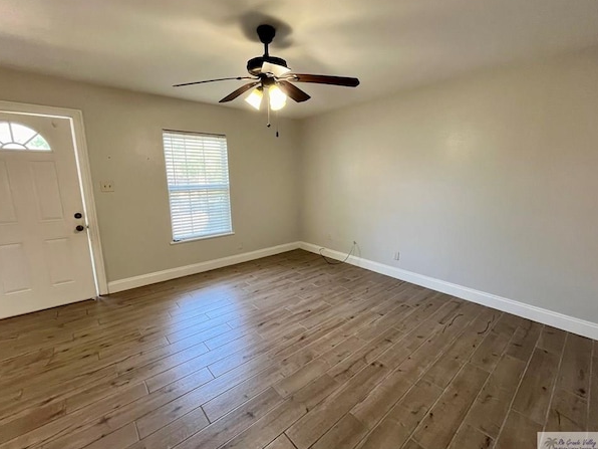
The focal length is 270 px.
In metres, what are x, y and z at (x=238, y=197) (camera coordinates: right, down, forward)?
(-1.01, -0.44, 4.36)

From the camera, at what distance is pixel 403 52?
237 centimetres

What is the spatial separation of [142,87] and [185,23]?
1653 mm

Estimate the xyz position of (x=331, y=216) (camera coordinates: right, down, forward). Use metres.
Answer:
(0.55, -0.14, 4.67)

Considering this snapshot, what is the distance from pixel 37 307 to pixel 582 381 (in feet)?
16.4

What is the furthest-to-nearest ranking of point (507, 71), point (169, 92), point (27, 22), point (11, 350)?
point (169, 92), point (507, 71), point (11, 350), point (27, 22)

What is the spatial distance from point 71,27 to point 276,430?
2989mm

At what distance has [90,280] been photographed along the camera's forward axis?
318 centimetres

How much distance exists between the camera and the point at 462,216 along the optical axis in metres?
3.13

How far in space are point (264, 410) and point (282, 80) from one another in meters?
2.31

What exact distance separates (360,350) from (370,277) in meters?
1.69

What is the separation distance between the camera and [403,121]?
3484 mm

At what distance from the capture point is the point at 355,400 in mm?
1751

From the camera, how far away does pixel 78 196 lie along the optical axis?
3.01 metres

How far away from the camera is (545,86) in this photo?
2486 mm

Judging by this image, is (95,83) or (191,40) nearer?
(191,40)

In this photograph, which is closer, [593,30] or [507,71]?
[593,30]

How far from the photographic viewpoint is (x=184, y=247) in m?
3.90

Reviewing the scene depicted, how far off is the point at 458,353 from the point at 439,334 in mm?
258

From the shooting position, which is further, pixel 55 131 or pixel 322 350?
pixel 55 131

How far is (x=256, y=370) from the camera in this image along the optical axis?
6.61 ft

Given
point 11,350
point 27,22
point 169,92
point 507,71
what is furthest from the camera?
point 169,92

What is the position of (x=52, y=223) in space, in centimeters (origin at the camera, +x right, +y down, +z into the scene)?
(-274, -1, 288)
